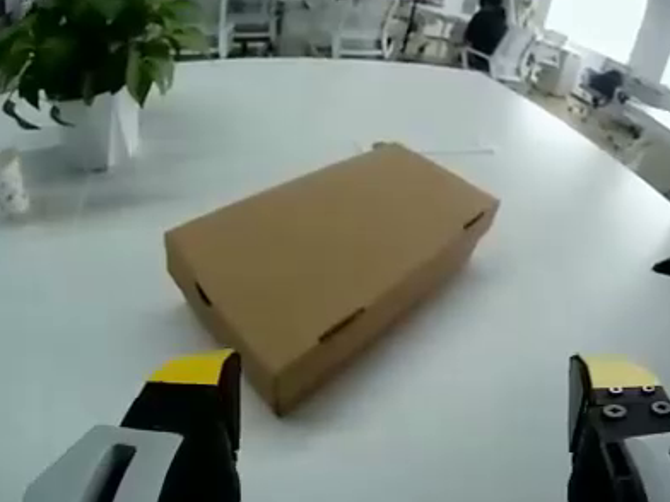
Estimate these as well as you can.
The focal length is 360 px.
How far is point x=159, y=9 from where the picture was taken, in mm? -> Maybe 393 millimeters.
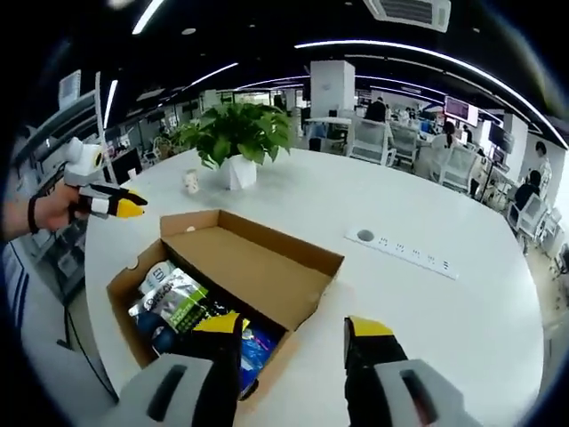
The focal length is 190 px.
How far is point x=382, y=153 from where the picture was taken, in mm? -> Maybe 2031 millimeters.
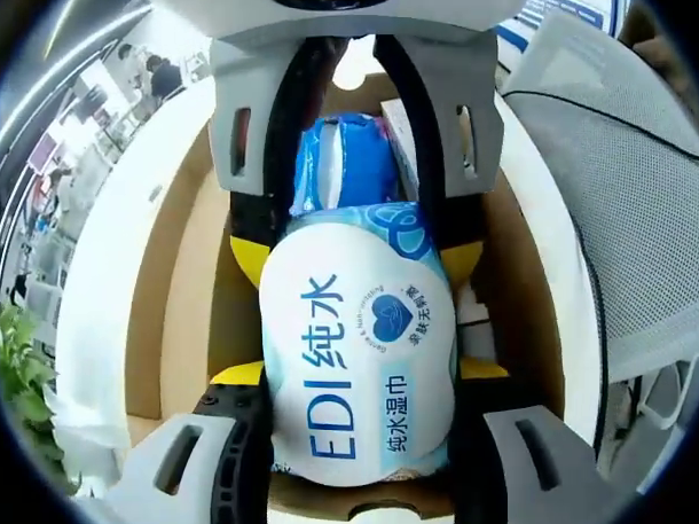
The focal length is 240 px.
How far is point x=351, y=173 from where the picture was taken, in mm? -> Maybe 160 millimeters.
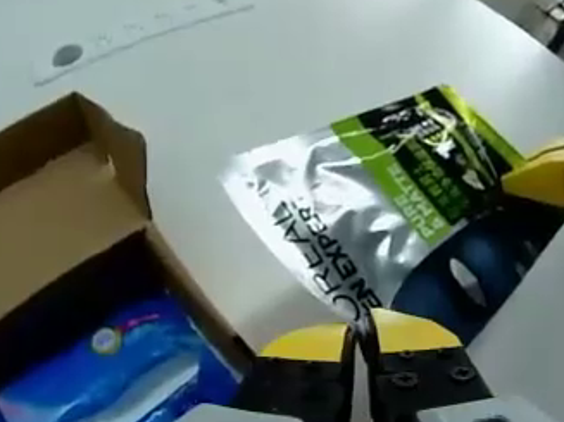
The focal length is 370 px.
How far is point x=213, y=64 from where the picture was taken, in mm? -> Maybe 344 millimeters.
